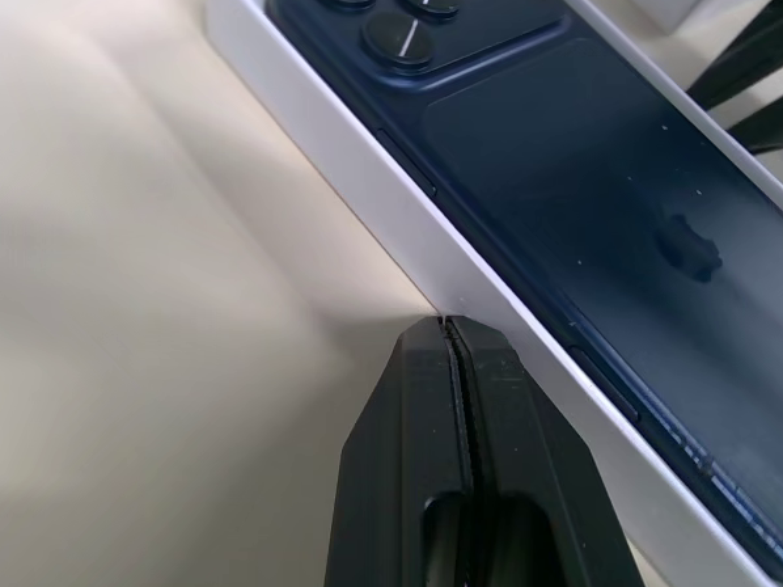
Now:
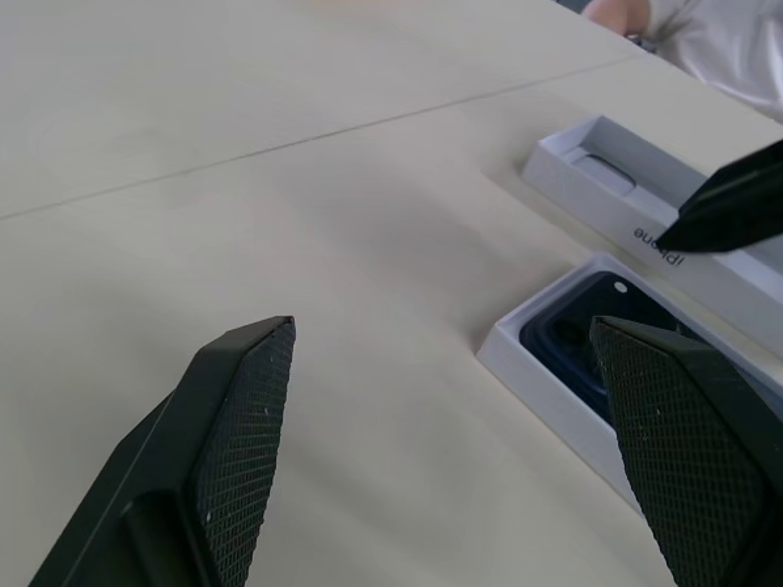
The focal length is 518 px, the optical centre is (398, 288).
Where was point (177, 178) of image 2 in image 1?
out of view
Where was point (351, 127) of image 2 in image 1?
out of view
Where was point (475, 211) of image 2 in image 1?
out of view
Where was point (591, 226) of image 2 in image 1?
out of view
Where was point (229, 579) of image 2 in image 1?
on the gripper
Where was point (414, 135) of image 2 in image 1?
out of view
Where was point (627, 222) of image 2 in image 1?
out of view
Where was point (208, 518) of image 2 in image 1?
on the gripper
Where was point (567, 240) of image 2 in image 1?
out of view
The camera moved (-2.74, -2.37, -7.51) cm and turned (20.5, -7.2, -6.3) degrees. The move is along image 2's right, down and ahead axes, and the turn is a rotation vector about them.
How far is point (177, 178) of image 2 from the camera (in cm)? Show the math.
In image 1: out of view, so can't triangulate
Depth by eye ≈ 22.8 cm
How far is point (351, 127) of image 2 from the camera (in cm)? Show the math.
In image 1: out of view, so can't triangulate
Depth by eye ≈ 29.7 cm
